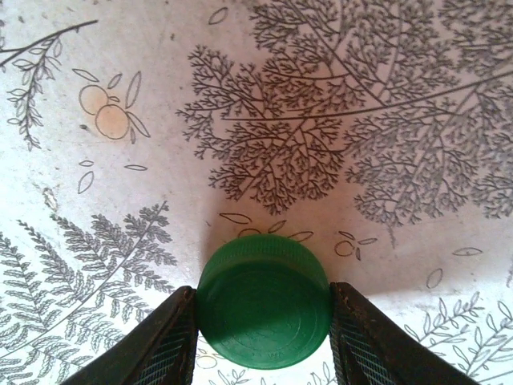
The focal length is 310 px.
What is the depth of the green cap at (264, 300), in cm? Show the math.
Actual size ≈ 4.1 cm
Edge pixels: (264, 234), (264, 368)
Apparent size = 368 - 234 = 134 px
Distance = focal length × actual size / apparent size = 310 × 4.1 / 134 = 9.5 cm
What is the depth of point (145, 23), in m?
0.078
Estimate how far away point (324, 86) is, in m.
0.079
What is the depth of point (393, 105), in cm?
7.9
